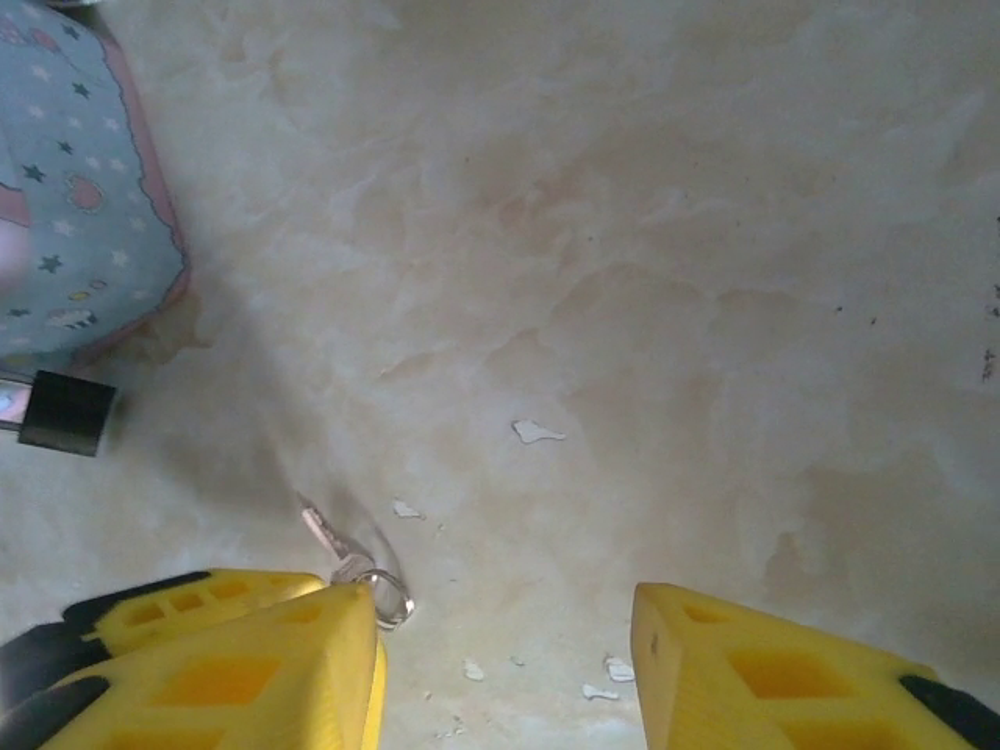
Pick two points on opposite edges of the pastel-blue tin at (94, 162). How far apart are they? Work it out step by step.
Real size: about 13.2 cm
Endpoints: (94, 33), (94, 353)
Size in the image = 353 - 33 = 320 px
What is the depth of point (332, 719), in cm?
7.1
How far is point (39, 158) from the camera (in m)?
0.201
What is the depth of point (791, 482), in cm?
15.5
